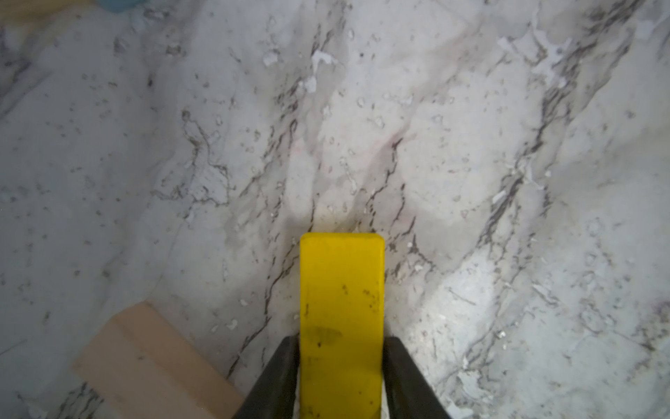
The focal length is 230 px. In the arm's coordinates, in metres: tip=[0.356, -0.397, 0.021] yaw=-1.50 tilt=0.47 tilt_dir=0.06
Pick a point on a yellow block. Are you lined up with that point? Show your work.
Yellow block: pixel (340, 259)
Going straight down, the gripper lands at: (338, 346)
Error right in the picture ≈ 0.001 m
Error up in the picture ≈ 0.036 m
Picture right, in the arm's axes = (cos(yaw), sin(yaw)) = (cos(-1.50), sin(-1.50)) = (0.071, -0.997)
Picture up, in the arm's axes = (-sin(yaw), cos(yaw)) = (0.997, 0.071)
Move = error right × picture right + error up × picture up = 0.001 × (0.071, -0.997) + 0.036 × (0.997, 0.071) = (0.036, 0.002) m
Goal = tip + move = (0.356, -0.397) + (0.036, 0.002) = (0.392, -0.395) m
Distance to move = √(0.036² + 0.002²) = 0.036 m
Lined up (within 0.02 m)? 0.036 ≥ 0.02, so no
